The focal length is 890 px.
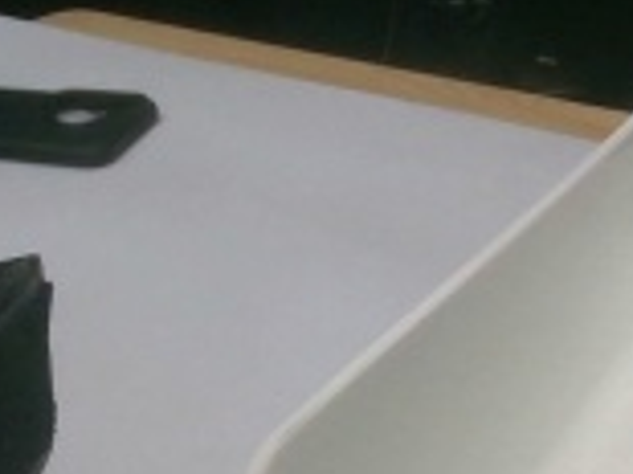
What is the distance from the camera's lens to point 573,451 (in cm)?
26.4

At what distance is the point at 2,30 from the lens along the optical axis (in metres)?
0.669

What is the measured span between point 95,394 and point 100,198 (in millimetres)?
148

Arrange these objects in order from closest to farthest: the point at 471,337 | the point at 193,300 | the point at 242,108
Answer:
the point at 471,337, the point at 193,300, the point at 242,108

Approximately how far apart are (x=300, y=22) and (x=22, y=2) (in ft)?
1.600

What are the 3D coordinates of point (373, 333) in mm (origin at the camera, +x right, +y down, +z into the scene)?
(21, 35, 323)

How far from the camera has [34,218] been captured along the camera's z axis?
409 mm

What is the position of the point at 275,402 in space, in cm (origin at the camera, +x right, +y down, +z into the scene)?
(-1.4, 5.5, 29.2)

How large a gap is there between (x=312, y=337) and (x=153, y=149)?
19.2 centimetres

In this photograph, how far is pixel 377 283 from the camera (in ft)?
1.157

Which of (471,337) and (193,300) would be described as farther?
(193,300)

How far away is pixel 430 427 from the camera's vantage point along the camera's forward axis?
187 millimetres

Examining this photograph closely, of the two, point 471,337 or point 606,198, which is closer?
point 471,337

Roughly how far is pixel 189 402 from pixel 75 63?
0.375m

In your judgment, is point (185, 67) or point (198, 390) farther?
point (185, 67)

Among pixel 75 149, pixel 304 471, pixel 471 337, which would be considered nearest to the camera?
pixel 304 471

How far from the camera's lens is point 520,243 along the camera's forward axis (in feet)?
0.657

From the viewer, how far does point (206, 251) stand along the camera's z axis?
1.239 ft

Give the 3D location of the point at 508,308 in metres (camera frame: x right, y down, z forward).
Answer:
(0.044, 0.017, 0.205)

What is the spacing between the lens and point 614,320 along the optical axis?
28.1 cm

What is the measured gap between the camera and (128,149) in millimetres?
474

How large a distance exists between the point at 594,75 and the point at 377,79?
1438 millimetres
